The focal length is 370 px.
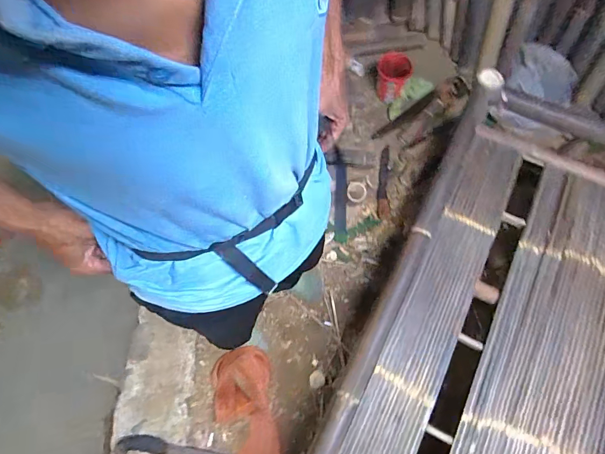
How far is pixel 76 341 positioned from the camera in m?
1.821

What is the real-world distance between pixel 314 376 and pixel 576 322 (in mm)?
826

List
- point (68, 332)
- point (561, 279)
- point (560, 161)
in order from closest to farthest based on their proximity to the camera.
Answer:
point (561, 279) → point (560, 161) → point (68, 332)

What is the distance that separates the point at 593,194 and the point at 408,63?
0.921 metres

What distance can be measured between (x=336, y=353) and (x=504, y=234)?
27.01 inches

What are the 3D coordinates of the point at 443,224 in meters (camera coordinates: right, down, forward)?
(0.428, -0.008, 1.076)

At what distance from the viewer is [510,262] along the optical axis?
1.014 metres

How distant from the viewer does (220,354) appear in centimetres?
131.0

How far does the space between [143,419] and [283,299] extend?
55.8 cm

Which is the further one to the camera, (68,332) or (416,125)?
(68,332)

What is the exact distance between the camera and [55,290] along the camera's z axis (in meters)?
1.812

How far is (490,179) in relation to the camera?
1.131 meters

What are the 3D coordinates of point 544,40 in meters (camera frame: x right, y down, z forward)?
(1.020, -0.783, 1.456)

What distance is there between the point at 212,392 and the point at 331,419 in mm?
490

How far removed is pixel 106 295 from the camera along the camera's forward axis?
1.953 metres

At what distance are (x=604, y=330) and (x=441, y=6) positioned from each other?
139.9 centimetres

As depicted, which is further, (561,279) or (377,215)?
(377,215)

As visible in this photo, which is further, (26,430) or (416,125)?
(26,430)

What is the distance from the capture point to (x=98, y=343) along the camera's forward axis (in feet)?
6.137

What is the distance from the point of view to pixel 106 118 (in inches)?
9.46

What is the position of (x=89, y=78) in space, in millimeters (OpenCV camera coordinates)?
(-110, -78, 213)

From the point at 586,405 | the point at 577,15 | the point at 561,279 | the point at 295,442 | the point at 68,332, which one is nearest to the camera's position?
the point at 586,405

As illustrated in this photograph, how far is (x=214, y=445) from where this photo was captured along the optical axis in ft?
3.997
